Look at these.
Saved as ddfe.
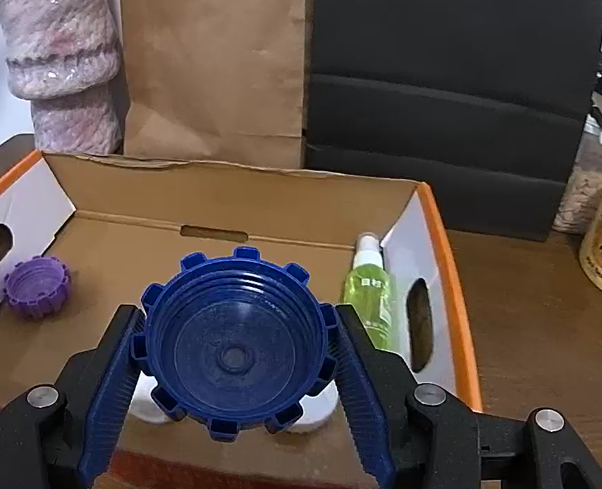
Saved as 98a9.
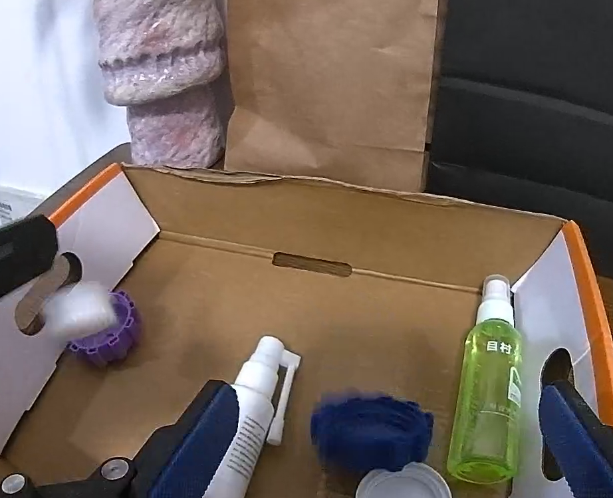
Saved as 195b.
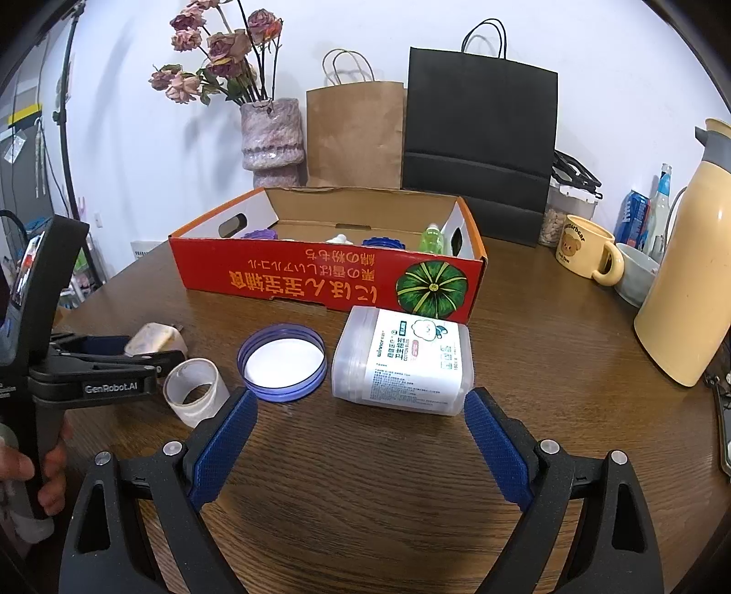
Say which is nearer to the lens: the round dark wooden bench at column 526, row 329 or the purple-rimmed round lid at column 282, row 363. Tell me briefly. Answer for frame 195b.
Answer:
The purple-rimmed round lid is closest.
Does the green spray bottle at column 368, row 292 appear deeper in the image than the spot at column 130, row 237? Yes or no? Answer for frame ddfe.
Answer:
no
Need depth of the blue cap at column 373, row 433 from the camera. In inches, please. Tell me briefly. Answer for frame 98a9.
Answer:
Maybe 6.1 in.
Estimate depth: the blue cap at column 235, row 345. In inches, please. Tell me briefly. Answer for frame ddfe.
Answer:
I'd estimate 4.4 in.
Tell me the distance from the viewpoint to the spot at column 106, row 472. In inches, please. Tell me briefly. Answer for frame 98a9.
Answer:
Somewhere near 2.7 in.
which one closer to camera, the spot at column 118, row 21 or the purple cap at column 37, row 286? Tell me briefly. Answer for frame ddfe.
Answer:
The purple cap at column 37, row 286 is closest.
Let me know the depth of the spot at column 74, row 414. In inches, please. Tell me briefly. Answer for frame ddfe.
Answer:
Estimated at 2.6 in.
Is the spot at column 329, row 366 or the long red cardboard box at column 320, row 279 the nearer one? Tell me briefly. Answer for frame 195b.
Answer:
The spot at column 329, row 366.
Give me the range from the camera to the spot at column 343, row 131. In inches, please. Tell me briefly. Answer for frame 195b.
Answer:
18.0 in.
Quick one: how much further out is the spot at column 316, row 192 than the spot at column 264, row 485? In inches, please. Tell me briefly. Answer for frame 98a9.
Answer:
It's 3.3 in farther away.
